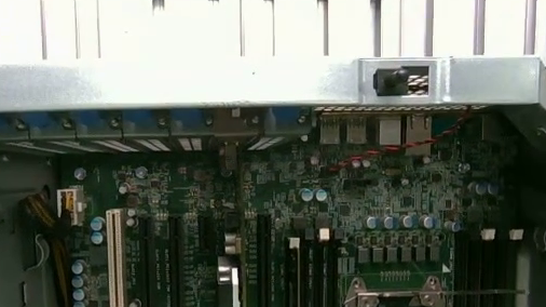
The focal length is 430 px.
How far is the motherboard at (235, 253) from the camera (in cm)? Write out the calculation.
Real size ≈ 27.3 cm
Edges: (70, 250), (453, 257)
Apparent size = sqrt((453 - 70)^2 + (257 - 250)^2) = 383 px
Distance from the camera = focal length * real size / apparent size = 430 * 27.3 / 383 = 30.7 cm
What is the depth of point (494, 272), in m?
0.306
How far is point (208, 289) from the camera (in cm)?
30.0
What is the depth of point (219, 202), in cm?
29.5
